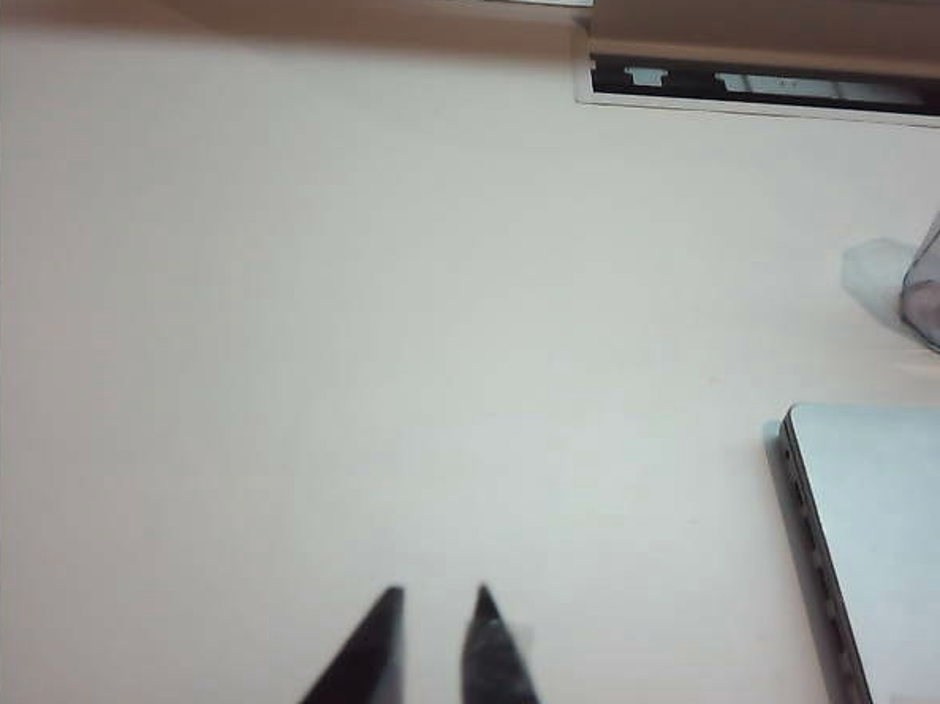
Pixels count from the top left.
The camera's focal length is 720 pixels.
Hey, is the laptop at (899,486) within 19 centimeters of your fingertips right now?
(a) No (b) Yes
(a)
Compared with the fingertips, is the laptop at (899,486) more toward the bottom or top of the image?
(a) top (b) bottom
(a)
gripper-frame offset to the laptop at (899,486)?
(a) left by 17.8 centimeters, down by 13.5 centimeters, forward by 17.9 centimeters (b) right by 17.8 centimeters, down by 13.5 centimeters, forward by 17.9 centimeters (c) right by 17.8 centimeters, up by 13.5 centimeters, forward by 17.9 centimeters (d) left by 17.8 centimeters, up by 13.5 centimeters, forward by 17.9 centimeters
(b)
